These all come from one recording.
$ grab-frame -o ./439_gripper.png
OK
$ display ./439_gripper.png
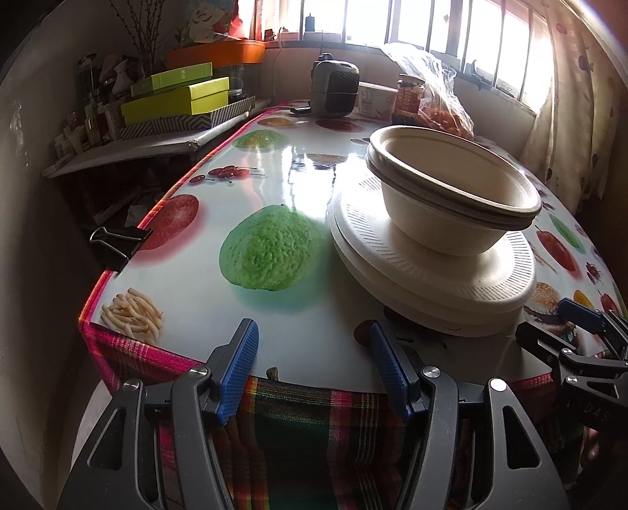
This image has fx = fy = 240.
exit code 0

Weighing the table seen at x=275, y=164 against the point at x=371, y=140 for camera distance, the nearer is the point at x=371, y=140.
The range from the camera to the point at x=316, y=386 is 10.8 cm.
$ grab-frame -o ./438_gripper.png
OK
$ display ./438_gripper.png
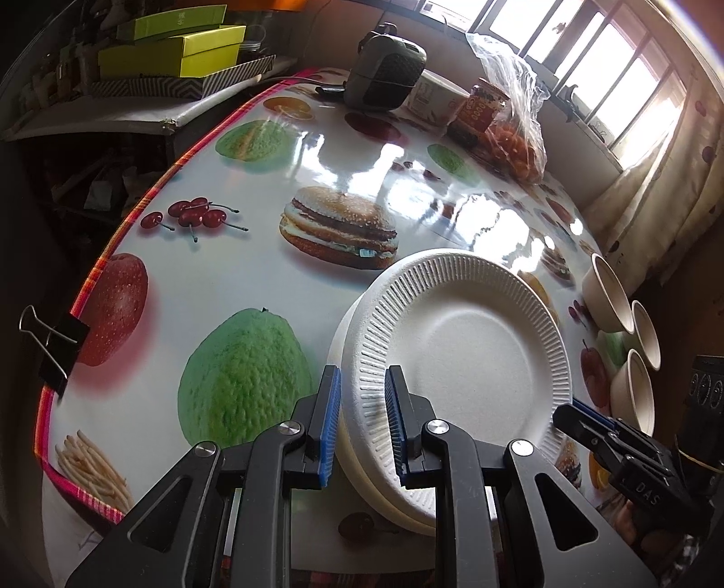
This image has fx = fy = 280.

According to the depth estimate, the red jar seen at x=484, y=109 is 35.2 cm from the camera.
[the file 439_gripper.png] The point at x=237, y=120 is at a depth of 49.5 cm.
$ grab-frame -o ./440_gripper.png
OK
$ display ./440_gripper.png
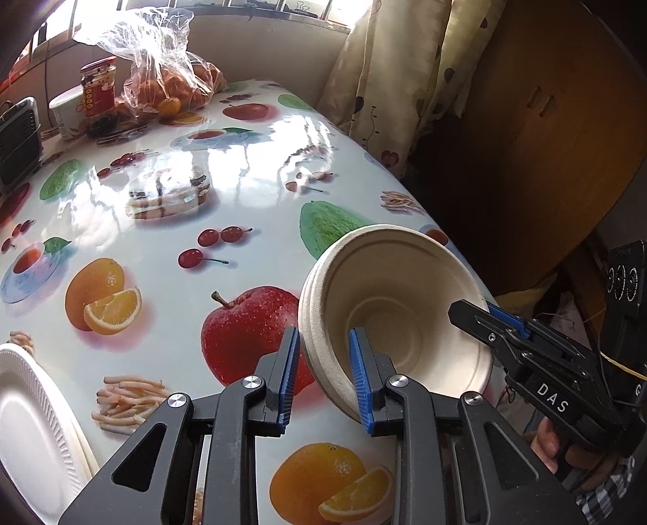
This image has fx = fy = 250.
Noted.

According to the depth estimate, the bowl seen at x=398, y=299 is 18.0 cm from the camera.
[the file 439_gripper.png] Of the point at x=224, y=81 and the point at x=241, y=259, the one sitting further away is the point at x=224, y=81.
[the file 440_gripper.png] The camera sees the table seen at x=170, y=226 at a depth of 18.8 cm.
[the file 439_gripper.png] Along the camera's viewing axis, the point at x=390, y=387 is 8.1 cm out.
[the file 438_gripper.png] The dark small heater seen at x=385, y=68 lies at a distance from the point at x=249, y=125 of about 20.6 cm.
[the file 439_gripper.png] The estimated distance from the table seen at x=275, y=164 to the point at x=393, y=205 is 17.4 cm.
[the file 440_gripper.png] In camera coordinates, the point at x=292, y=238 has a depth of 21.9 cm.
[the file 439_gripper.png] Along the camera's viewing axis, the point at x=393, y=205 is 14.5 cm out.
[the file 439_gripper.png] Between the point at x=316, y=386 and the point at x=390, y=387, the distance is 4.1 cm.
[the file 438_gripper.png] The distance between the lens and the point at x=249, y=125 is 24.4 cm.
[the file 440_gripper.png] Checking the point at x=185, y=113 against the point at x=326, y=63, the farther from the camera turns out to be the point at x=326, y=63.
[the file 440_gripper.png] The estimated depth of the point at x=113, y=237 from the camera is 16.3 cm.
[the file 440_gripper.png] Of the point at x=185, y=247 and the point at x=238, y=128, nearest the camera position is the point at x=185, y=247.
